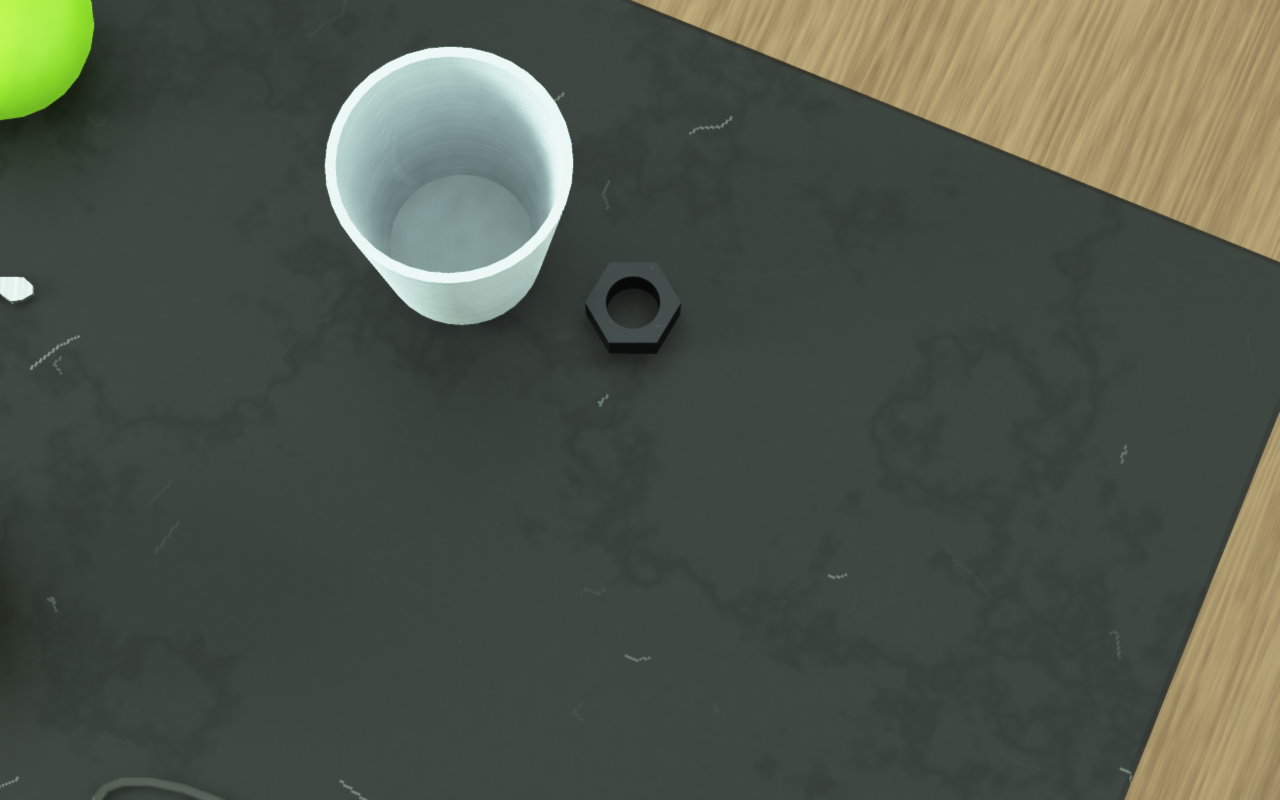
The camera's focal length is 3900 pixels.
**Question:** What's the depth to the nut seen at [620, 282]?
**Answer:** about 4.0 ft

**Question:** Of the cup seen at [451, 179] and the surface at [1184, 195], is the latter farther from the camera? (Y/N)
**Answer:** Y

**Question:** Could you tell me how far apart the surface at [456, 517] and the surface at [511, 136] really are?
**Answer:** about 0.4 ft

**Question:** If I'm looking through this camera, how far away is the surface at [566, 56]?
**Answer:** about 4.1 ft

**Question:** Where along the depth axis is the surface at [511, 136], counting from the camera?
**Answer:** about 3.9 ft

